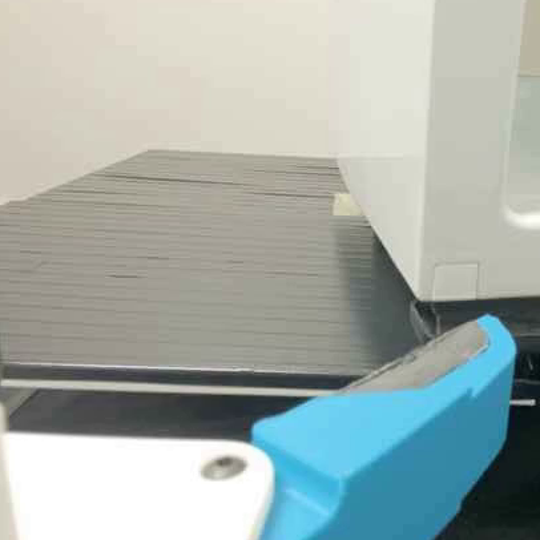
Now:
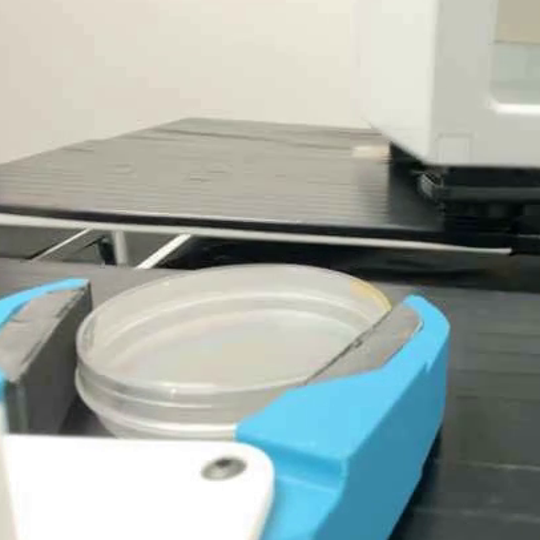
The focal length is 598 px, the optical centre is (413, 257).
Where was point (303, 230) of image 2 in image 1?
[255, 378]
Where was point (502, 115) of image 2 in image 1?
[522, 231]
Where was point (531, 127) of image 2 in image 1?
out of view
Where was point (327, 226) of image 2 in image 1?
[287, 372]
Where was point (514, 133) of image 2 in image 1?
[538, 256]
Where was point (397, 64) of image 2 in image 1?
[378, 144]
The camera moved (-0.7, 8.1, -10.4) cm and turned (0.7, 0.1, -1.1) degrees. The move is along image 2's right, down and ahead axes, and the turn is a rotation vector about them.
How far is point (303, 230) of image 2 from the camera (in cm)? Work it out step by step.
Match in image 1: (255, 378)
Lens distortion: small
With the camera's turn undone = (255, 378) rotated by (-0.7, -0.1, 1.1) degrees = (251, 383)
Disparity in y = 383 - 230 = 153 px
Pixels from centre = 383 - 257 = 126 px
Depth = (focal length * move down - pixels from centre * move ahead) / disparity = (598 * 8.1 - 126 * (-10.4)) / 153 = (4843.8 - (-1310.4)) / 153 = 6154.2 / 153 = 40.2 cm
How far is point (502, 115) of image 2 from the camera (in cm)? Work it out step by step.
Match in image 1: (522, 231)
Lens distortion: small
With the camera's turn undone = (522, 231) rotated by (-0.7, -0.1, 1.1) degrees = (521, 240)
Disparity in y = 240 - 115 = 125 px
Pixels from centre = 240 - 257 = -17 px
Depth = (focal length * move down - pixels from centre * move ahead) / disparity = (598 * 8.1 - (-17) * (-10.4)) / 125 = (4843.8 - 176.8) / 125 = 4667 / 125 = 37.3 cm
